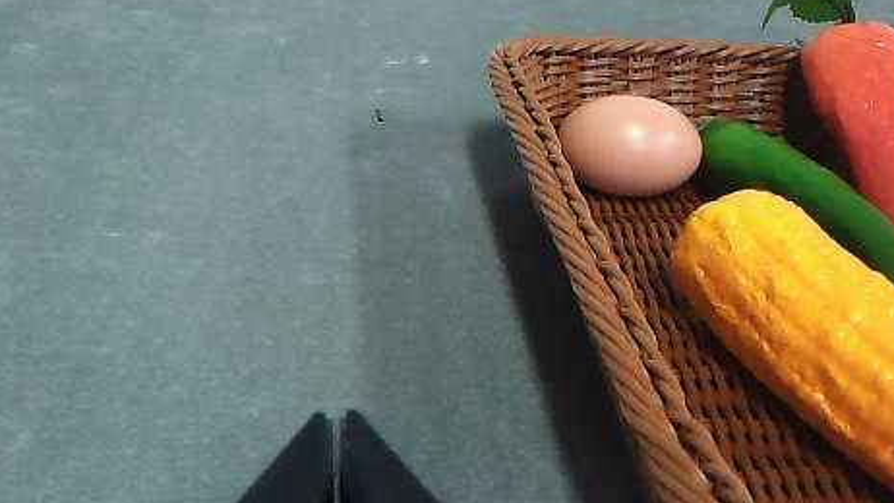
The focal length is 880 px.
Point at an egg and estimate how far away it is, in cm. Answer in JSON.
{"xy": [631, 146], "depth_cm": 37.6}
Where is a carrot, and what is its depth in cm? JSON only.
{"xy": [873, 117], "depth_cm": 36.4}
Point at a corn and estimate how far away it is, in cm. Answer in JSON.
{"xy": [829, 335], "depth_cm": 25.8}
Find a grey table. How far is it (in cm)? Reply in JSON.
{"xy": [55, 302], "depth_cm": 33.3}
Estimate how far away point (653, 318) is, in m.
0.324
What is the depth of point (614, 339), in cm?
23.1
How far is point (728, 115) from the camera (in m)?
0.424
